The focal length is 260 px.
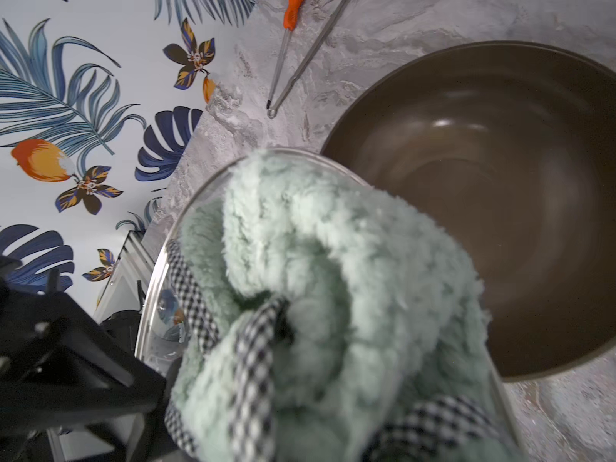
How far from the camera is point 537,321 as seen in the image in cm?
24.4

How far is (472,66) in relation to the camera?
27.0cm

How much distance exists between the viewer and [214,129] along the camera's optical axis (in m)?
0.56

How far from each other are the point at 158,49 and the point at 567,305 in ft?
2.43

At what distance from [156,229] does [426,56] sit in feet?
2.02

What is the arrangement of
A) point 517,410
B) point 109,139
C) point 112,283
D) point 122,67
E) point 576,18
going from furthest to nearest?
point 112,283, point 109,139, point 122,67, point 576,18, point 517,410

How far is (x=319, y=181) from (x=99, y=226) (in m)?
0.72

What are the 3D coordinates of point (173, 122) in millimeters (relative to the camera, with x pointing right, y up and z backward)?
(-322, 244, -616)

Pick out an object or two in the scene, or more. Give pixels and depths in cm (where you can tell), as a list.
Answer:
- cloth [330, 280]
- brown pan [529, 200]: 27.6 cm

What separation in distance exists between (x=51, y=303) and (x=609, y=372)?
44.0 centimetres

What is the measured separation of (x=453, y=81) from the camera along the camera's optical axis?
0.944ft

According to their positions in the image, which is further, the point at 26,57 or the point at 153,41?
the point at 153,41

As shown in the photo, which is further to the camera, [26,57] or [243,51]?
[243,51]

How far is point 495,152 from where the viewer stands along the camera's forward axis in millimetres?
293

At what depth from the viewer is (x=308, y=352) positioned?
0.07 metres

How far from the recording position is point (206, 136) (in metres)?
0.57

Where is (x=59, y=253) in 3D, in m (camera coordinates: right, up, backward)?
(-0.553, -0.048, -0.574)

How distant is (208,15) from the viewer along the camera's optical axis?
559 mm
